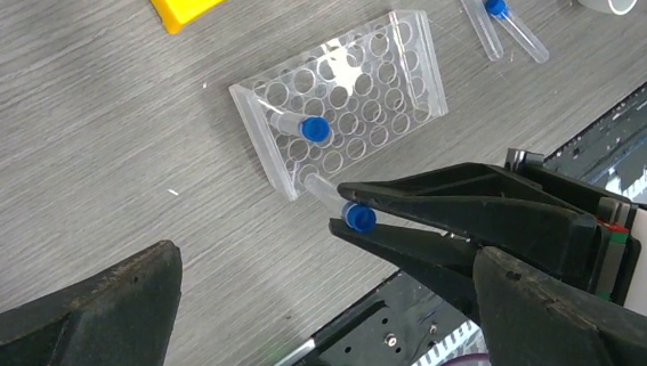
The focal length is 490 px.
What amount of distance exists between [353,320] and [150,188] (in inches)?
8.15

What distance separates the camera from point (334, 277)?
0.396 m

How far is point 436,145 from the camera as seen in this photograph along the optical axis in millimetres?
405

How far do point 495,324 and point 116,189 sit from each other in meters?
0.242

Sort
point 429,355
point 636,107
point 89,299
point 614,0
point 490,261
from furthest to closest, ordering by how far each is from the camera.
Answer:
1. point 636,107
2. point 429,355
3. point 614,0
4. point 490,261
5. point 89,299

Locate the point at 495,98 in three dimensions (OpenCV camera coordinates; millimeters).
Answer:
(148, -72, 420)

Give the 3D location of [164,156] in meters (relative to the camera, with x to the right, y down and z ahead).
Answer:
(-0.097, -0.016, 0.305)

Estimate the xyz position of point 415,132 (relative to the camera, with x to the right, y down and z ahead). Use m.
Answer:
(0.073, -0.040, 0.391)

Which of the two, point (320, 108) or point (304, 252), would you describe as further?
point (304, 252)

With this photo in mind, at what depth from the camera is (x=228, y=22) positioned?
299 millimetres

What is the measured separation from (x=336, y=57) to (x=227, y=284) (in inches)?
6.91

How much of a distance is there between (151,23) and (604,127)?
449mm

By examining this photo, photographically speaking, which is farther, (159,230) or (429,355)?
(429,355)

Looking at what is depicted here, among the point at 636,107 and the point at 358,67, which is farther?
the point at 636,107

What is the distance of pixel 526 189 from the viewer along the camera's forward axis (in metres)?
0.214

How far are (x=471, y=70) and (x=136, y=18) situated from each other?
0.256 m

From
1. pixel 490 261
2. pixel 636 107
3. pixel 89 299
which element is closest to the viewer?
pixel 89 299

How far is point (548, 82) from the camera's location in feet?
1.463

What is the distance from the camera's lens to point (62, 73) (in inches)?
10.48

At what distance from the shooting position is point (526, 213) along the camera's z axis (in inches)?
7.33

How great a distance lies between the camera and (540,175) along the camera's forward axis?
9.17 inches

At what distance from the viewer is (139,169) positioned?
300mm

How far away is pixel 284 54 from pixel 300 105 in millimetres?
35
